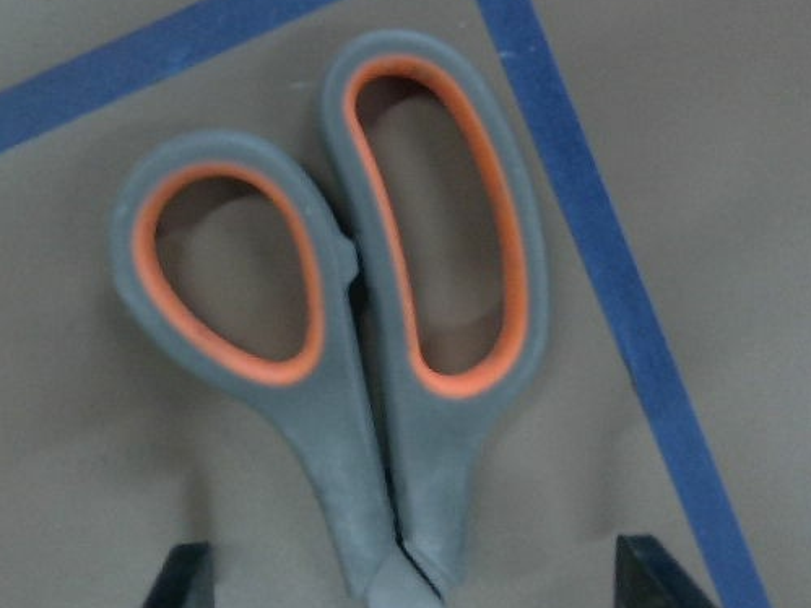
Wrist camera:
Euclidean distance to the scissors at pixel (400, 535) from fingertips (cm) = 1.9
